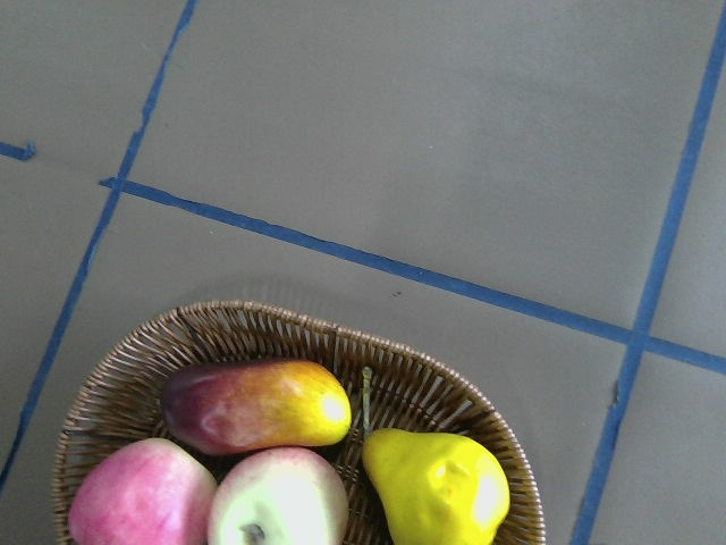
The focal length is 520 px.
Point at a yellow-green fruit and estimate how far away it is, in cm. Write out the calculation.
Pixel: (442, 487)
Opposite edges: (374, 486), (507, 486)
Span in pixels = 507 - 374 = 133 px
Real span ≈ 7.3 cm
Distance from the camera = focal length × real span / span in pixels = 520 × 7.3 / 133 = 28.5 cm
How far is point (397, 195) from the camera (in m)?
0.384
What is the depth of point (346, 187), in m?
0.391
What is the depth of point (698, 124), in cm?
35.7
